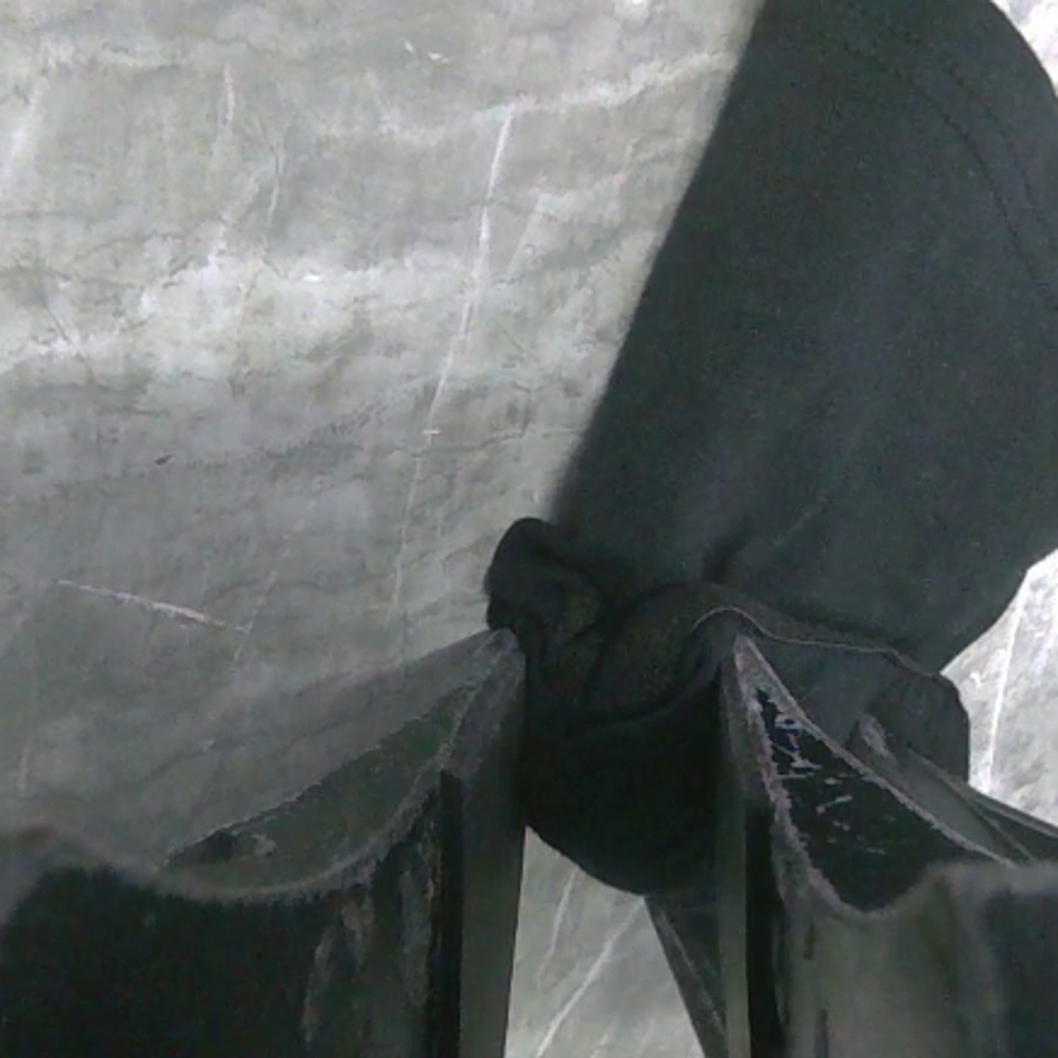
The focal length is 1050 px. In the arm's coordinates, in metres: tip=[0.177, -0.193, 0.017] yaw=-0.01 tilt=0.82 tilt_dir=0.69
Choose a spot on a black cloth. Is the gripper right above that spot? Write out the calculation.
Black cloth: at (909, 378)
Spot straight below the gripper: (624, 652)
Offset right in the image ≈ 0.058 m
Offset up in the image ≈ 0.032 m
Image right, in the arm's axes = (cos(yaw), sin(yaw)) = (cos(-0.01), sin(-0.01)) = (1.000, -0.010)
Image up, in the arm's axes = (-sin(yaw), cos(yaw)) = (0.010, 1.000)
Move = offset right × image right + offset up × image up = 0.058 × (1.000, -0.010) + 0.032 × (0.010, 1.000) = (0.058, 0.031) m
Goal = tip + move = (0.177, -0.193) + (0.058, 0.031) = (0.235, -0.162) m
Distance to move = √(0.058² + 0.031²) = 0.066 m
Lined up (within 0.02 m)? 0.066 ≥ 0.02, so no
